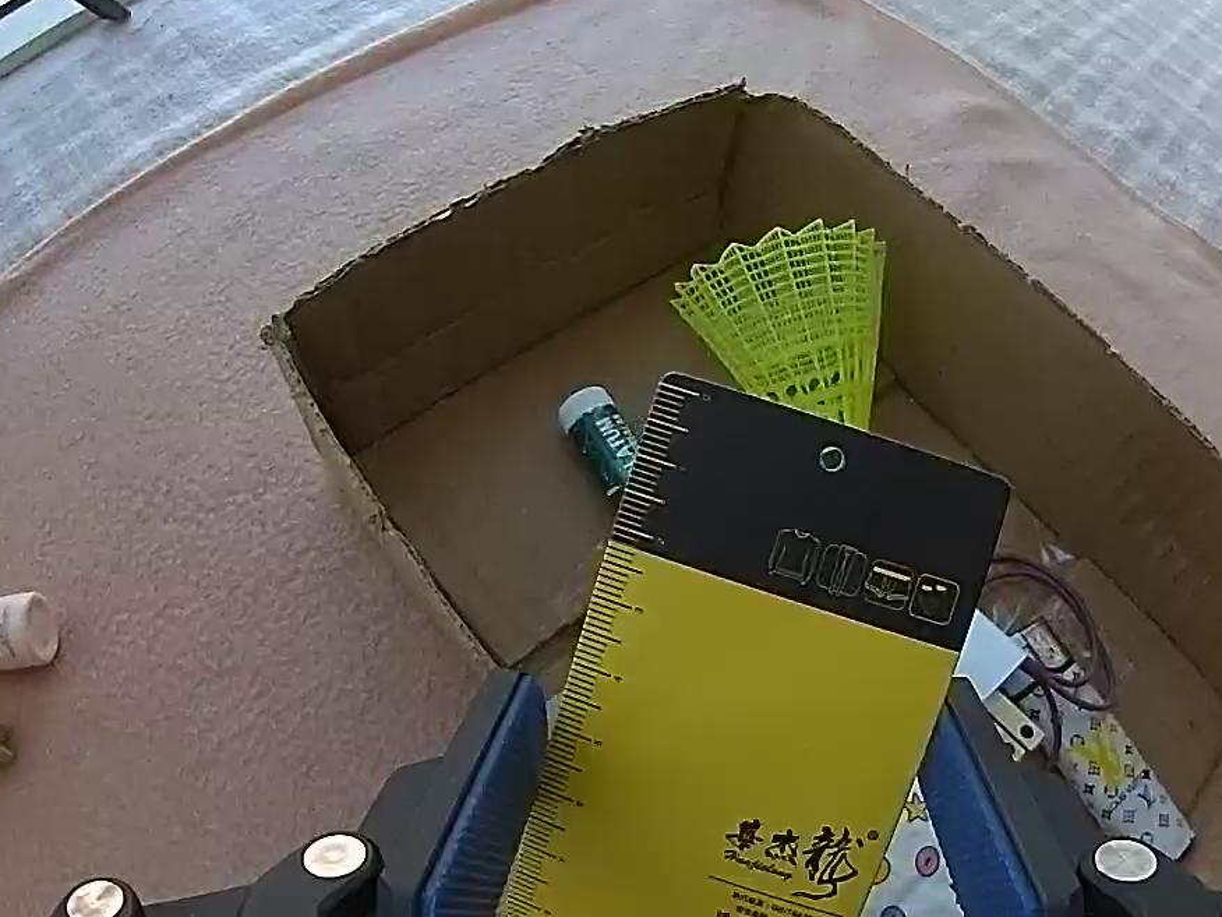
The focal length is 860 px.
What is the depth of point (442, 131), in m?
0.31
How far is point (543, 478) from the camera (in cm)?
23.7
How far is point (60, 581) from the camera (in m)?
0.20
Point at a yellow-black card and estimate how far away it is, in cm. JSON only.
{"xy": [791, 572], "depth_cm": 11.2}
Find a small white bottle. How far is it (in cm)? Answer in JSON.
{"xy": [9, 630], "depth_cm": 16.9}
